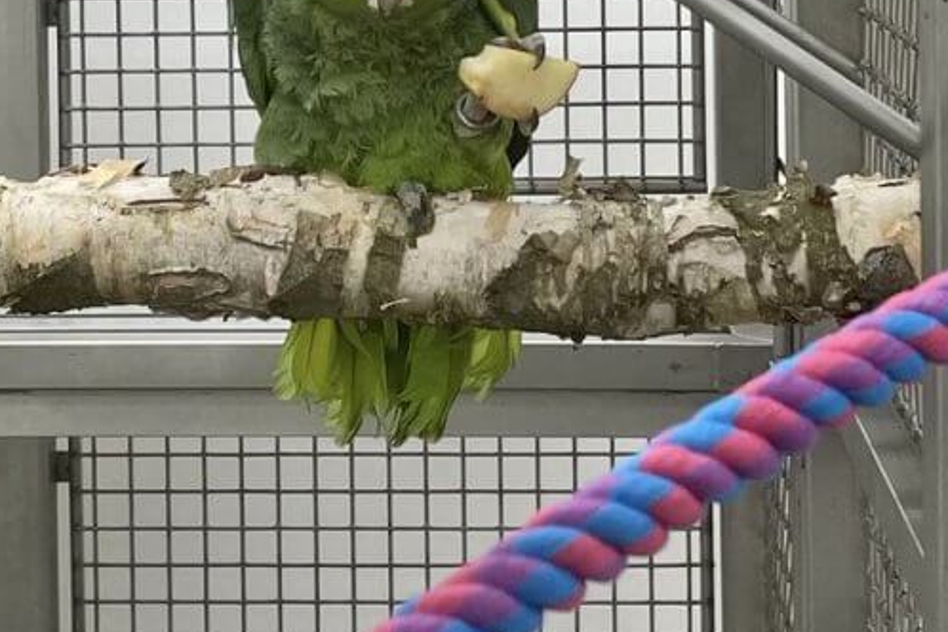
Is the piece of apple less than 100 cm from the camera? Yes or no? Yes
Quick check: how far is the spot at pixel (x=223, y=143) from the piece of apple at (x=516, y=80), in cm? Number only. 32.4
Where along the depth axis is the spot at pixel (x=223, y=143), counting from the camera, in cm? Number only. 115.2
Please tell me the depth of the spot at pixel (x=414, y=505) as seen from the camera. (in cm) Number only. 119.2
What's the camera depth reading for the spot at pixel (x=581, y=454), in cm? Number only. 120.2
